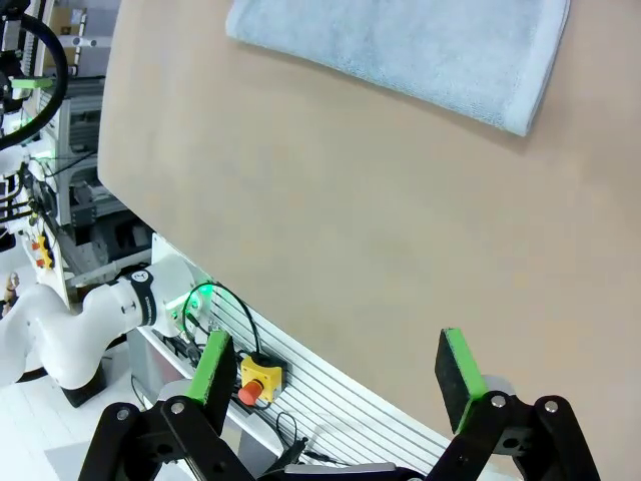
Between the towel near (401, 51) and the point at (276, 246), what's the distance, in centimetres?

26.9 cm

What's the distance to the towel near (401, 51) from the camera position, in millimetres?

301 mm

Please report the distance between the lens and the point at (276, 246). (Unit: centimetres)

45.0 cm

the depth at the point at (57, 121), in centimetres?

118.7 cm

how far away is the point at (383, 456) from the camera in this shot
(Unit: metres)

0.640 m

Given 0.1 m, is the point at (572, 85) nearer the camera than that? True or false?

false

